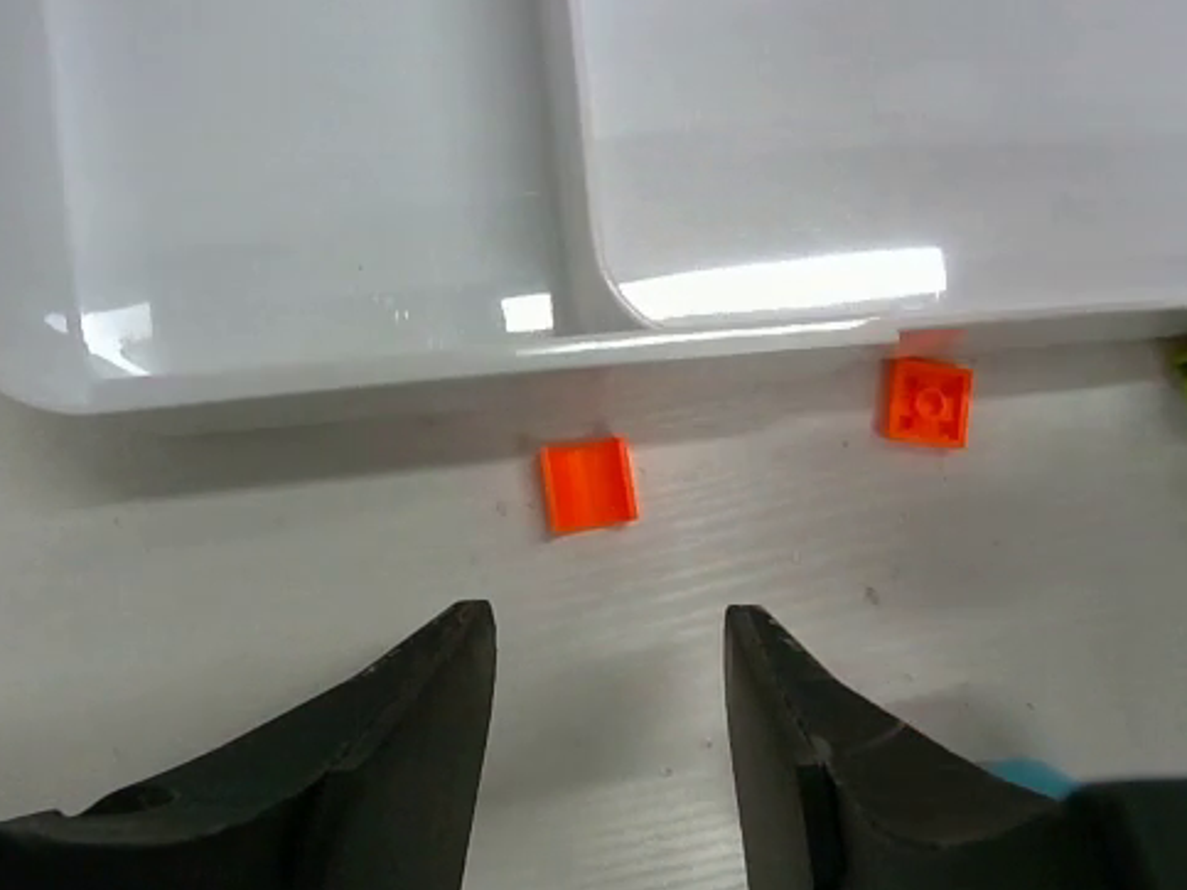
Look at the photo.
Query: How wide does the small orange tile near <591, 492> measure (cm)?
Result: Approx. 1.6 cm
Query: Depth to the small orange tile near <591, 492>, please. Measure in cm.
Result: Approx. 17.8 cm
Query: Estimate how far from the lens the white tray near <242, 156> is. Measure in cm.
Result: Approx. 16.9 cm
